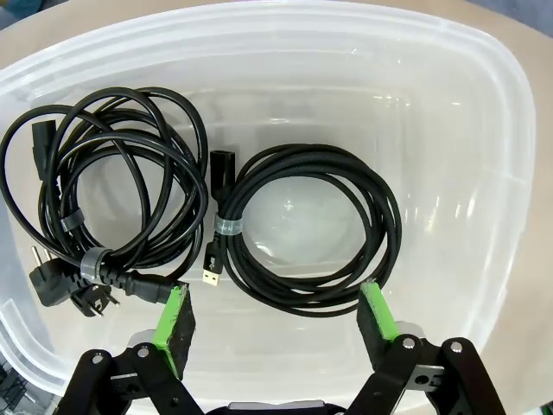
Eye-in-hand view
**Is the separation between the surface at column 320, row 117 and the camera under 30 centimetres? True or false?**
true

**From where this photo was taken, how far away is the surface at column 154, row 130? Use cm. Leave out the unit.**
20.2

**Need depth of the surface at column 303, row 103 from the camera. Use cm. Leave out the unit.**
19.8

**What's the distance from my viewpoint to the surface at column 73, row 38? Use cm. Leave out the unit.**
9.4

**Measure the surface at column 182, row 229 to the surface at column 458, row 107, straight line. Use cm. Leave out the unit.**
20.4

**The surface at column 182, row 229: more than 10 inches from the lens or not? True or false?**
false

